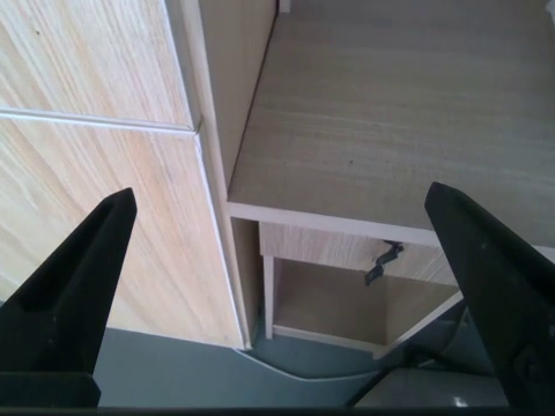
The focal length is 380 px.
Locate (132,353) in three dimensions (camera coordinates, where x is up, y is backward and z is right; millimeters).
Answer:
(-383, -949, -382)

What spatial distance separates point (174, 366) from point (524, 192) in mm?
860

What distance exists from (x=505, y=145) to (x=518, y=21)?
242 millimetres

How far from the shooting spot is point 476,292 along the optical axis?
10.7 centimetres

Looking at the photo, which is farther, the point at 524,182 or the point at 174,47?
the point at 524,182

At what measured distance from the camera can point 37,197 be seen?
377 mm

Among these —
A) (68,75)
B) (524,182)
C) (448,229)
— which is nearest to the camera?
(448,229)

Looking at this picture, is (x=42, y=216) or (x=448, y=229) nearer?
(x=448, y=229)

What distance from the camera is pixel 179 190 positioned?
0.339m

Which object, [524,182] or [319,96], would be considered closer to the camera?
[524,182]

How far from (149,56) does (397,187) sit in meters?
0.268

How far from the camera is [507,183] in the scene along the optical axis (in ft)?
1.306

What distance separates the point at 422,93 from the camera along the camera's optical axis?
1.518 feet

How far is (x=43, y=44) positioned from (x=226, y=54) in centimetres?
12.7

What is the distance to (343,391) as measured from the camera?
932 millimetres

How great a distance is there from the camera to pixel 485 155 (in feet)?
1.365

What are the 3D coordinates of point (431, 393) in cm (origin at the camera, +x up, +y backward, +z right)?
(-45.3, -94.0, 37.4)

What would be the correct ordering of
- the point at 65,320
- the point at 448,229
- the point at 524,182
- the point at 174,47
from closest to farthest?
the point at 65,320
the point at 448,229
the point at 174,47
the point at 524,182

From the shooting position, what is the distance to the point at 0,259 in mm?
555

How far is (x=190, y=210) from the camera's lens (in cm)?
36.7

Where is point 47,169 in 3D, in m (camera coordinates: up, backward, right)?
(0.036, -0.332, -0.214)

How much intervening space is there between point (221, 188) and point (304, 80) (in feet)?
0.640

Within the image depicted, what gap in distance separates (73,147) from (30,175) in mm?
82
